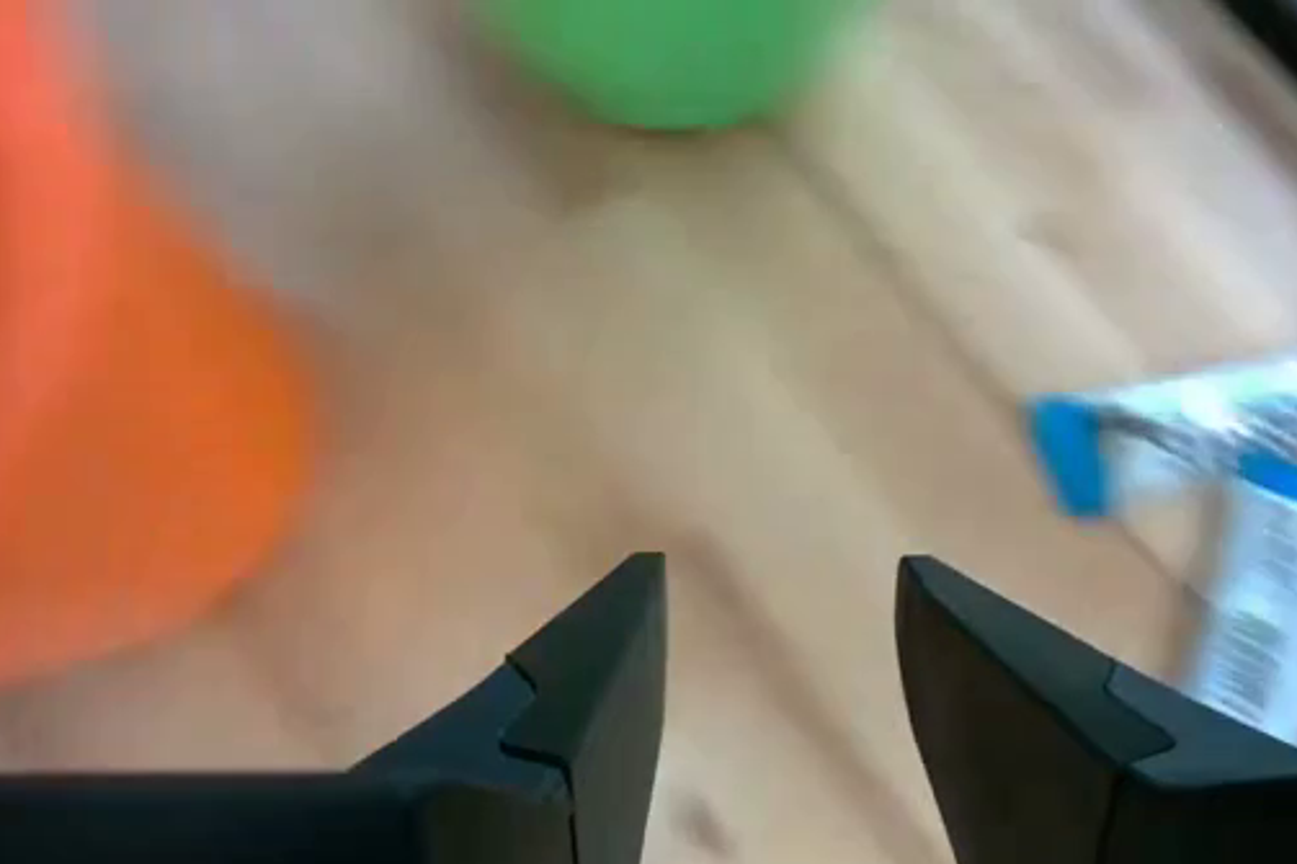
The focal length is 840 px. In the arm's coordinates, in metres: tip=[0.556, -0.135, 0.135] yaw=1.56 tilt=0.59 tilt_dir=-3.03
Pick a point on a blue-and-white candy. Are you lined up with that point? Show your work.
Blue-and-white candy: at (1244, 491)
Going straight down, the gripper lands at: (799, 629)
Error right in the image ≈ 0.125 m
Error up in the image ≈ 0.037 m
Image right, in the arm's axes = (cos(yaw), sin(yaw)) = (cos(1.56), sin(1.56)) = (0.011, 1.000)
Image up, in the arm's axes = (-sin(yaw), cos(yaw)) = (-1.000, 0.011)
Move = error right · image right + error up · image up = 0.125 · (0.011, 1.000) + 0.037 · (-1.000, 0.011) = (-0.036, 0.125) m
Goal = tip + move = (0.556, -0.135) + (-0.036, 0.125) = (0.520, -0.010) m
Length of the move = √((-0.036)² + 0.125²) = 0.130 m
Lined up (within 0.02 m)? 0.130 ≥ 0.02, so no
